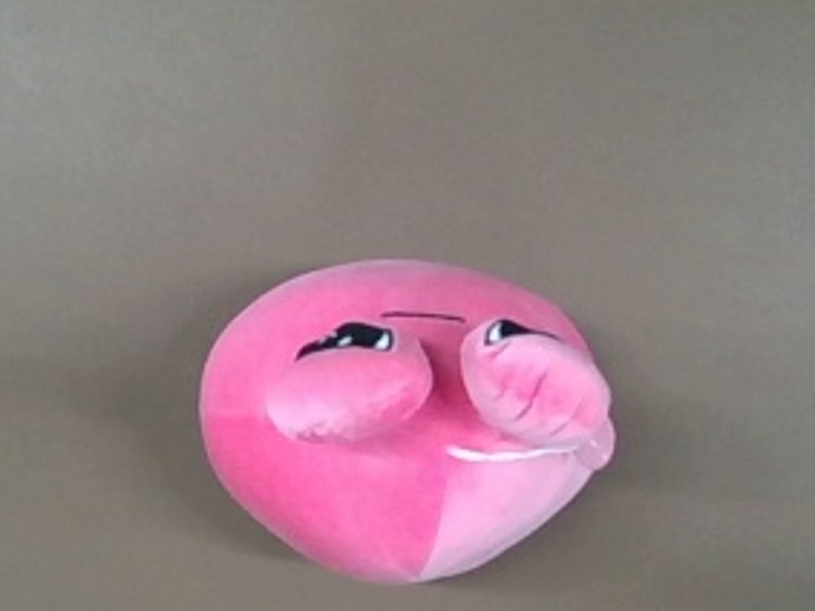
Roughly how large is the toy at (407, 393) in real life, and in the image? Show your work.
Physical span ≈ 13.8 cm
Endpoints: (407, 260), (407, 580)
Span in the image = 580 - 260 = 320 px
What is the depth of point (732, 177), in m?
0.57
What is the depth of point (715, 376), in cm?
57.8
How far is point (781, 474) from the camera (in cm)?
58.2
